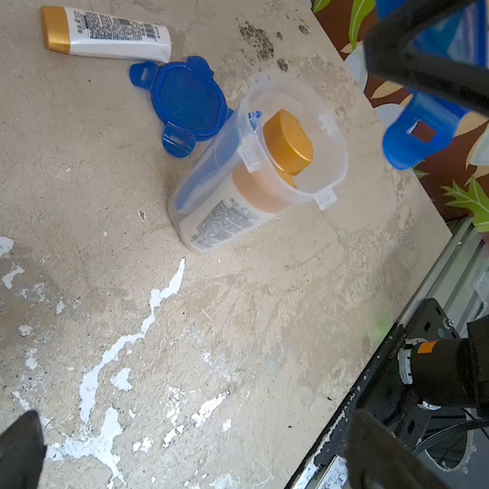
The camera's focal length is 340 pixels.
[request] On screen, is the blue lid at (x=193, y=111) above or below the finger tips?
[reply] Above.
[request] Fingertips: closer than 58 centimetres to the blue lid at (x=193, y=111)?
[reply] Yes.
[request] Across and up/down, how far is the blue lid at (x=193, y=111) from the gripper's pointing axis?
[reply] Left 0.2 centimetres, then up 3.9 centimetres.
